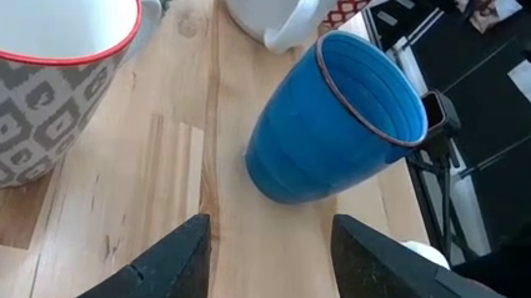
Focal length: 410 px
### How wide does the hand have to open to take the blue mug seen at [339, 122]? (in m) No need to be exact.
In reality, the blue mug seen at [339, 122] is 0.08 m wide.

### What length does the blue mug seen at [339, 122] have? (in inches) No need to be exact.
Measured along its longest side, the blue mug seen at [339, 122] is about 5 in.

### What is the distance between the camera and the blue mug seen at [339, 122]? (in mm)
The depth of the blue mug seen at [339, 122] is 216 mm.

